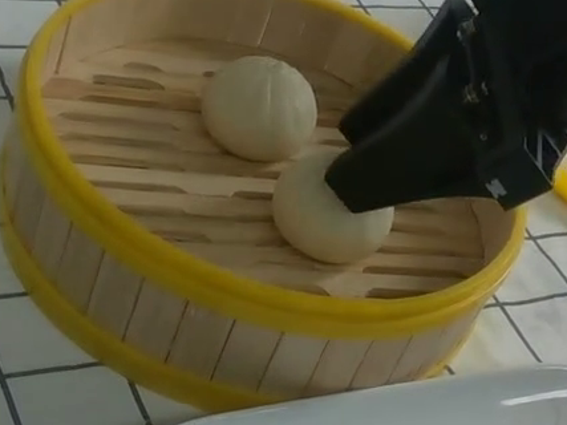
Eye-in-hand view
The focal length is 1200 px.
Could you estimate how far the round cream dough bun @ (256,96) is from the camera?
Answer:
About 521 millimeters
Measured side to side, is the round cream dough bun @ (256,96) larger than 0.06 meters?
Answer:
No
